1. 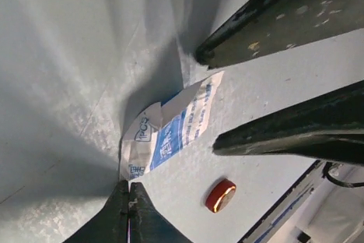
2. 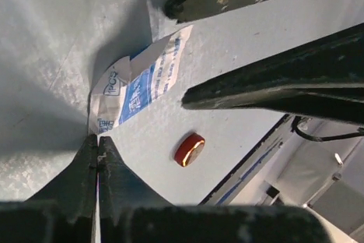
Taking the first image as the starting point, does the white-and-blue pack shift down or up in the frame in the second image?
up

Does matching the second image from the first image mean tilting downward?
yes

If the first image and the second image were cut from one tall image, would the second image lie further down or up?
down

